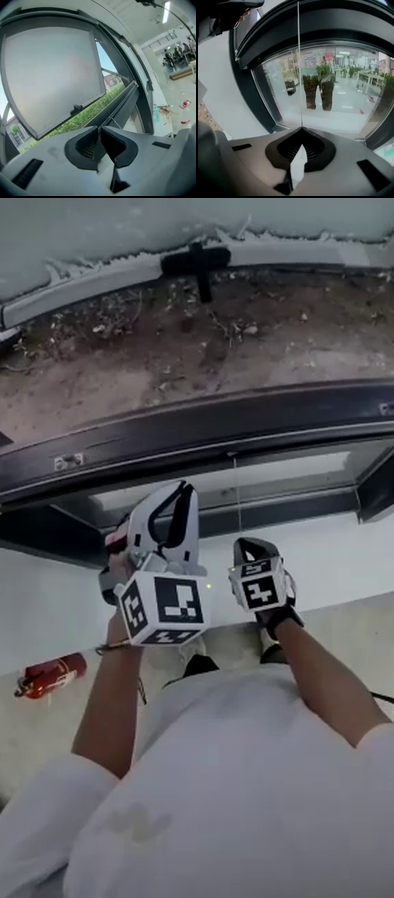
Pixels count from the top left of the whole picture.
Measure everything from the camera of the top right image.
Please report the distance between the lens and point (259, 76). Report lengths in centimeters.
40.1 cm

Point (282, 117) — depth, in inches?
24.7 in

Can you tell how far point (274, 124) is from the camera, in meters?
0.578 m

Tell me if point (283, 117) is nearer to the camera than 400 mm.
no

